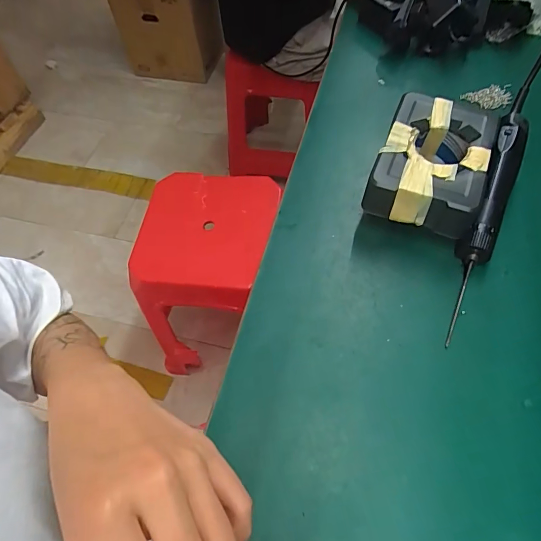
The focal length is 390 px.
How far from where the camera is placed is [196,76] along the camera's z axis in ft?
6.759

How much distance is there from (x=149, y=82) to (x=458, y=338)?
2081 millimetres

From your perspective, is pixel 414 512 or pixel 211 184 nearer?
pixel 414 512

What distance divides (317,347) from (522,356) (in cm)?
19.9

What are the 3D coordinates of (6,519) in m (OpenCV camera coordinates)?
(-0.131, 0.124, 0.193)

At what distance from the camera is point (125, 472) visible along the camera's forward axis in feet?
0.531

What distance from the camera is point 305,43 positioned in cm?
98.1

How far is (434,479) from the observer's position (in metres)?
0.321

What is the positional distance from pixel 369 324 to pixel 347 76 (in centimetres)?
42.2

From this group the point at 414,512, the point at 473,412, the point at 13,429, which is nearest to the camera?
the point at 13,429

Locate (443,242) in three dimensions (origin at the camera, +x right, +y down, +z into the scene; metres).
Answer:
(0.188, -0.030, 0.420)

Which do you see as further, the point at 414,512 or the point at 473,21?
the point at 473,21

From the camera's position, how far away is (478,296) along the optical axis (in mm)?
406

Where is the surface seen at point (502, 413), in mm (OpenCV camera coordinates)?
(208, 128, 345)

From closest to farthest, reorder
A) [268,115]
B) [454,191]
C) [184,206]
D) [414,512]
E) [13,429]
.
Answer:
[13,429]
[414,512]
[454,191]
[184,206]
[268,115]

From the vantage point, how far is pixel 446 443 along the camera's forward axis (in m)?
0.334

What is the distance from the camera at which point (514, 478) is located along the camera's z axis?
1.040 ft

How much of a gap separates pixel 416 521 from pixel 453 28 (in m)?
0.687

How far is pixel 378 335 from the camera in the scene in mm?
390

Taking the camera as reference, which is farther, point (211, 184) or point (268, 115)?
point (268, 115)

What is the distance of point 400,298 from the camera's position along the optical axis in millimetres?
410

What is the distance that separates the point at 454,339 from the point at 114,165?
1.678m

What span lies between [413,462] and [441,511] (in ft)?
0.129
